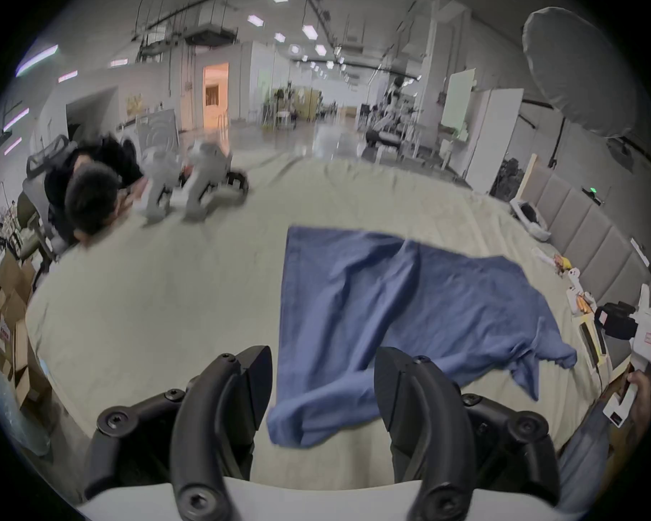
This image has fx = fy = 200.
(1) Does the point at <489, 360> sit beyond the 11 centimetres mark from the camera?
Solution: Yep.
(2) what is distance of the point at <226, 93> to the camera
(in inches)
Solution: Approximately 179.4 inches.
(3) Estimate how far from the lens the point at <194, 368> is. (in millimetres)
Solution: Approximately 213 millimetres.
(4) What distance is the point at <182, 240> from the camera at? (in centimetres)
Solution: Approximately 39.5 centimetres.
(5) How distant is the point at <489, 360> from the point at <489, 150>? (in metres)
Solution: Approximately 3.291 metres.
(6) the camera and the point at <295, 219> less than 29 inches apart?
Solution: Yep.
